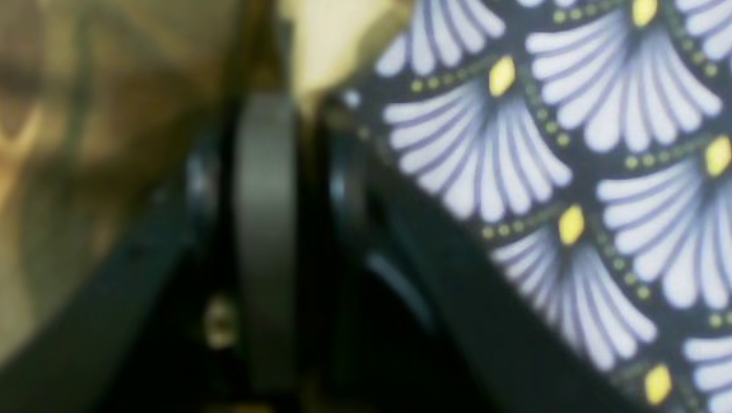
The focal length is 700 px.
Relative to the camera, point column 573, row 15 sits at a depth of 14.3cm.
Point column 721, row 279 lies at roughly 14.3cm from the camera.
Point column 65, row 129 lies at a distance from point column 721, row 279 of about 12.8cm.
